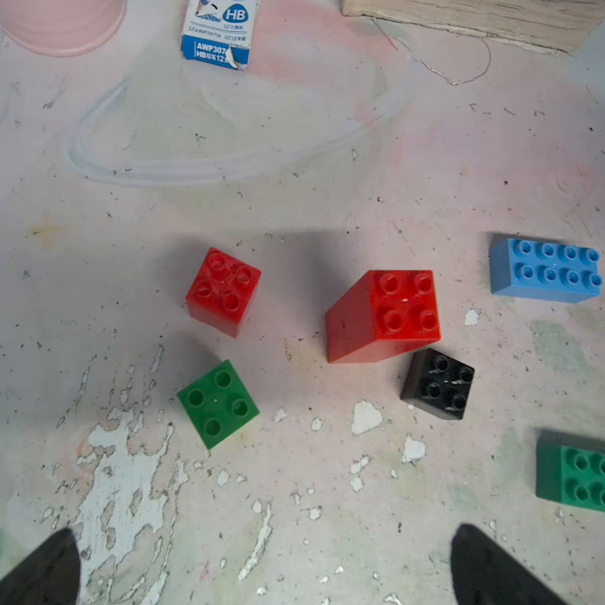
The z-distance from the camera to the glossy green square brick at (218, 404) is 0.19 metres.
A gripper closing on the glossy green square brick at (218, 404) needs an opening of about 0.03 metres.
